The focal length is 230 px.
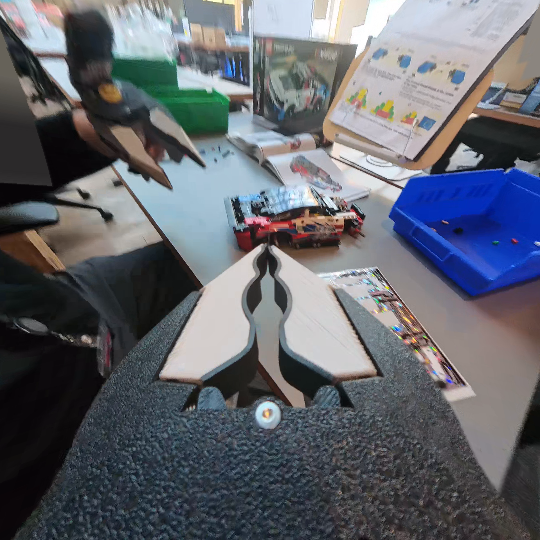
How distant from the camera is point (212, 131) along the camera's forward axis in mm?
825

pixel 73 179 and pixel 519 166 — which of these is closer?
pixel 73 179

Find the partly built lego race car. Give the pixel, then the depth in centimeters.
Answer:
(295, 219), 38.7 centimeters

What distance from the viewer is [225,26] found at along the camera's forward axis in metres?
3.964

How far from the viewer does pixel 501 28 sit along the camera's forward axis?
46.9cm

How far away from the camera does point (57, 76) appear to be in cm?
101.5

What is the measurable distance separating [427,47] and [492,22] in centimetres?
11.2

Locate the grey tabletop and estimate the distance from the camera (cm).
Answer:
[198,216], 46.1 cm

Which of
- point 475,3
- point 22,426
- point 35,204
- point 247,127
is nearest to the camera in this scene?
point 22,426

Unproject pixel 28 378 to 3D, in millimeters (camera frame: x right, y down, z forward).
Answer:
(-229, 103, 215)

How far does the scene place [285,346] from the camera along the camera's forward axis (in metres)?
0.072

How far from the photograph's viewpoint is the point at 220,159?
0.669m

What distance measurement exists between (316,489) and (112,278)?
524mm

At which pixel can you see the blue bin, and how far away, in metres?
(467,233), 0.472 metres

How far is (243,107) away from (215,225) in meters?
0.969

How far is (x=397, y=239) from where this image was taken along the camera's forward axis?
1.469 feet

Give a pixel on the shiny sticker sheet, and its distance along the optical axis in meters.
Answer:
(409, 327), 0.307 meters

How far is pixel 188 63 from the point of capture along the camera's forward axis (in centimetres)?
389.1

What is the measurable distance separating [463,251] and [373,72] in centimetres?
52.6

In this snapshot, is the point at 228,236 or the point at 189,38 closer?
the point at 228,236

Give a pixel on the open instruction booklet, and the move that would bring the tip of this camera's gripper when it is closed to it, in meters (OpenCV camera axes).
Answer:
(306, 166), offset (0.102, -0.271, 0.472)

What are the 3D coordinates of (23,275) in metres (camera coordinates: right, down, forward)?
(-0.296, 0.006, 0.272)
